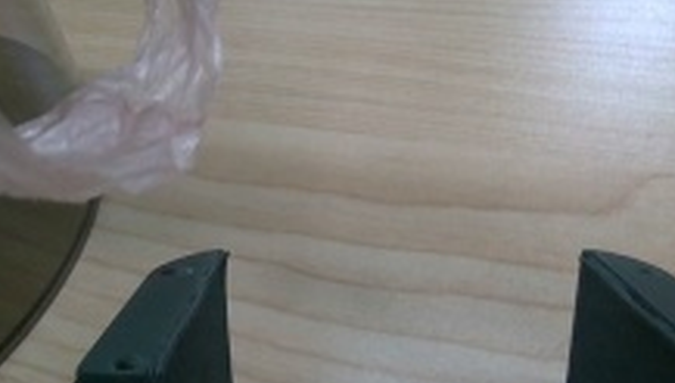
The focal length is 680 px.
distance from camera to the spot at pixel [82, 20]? 20.6 centimetres
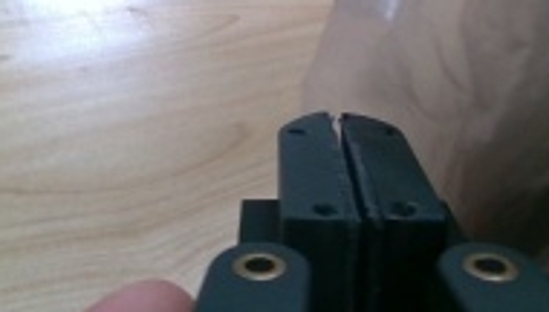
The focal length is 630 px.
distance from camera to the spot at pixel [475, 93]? 11.9 centimetres
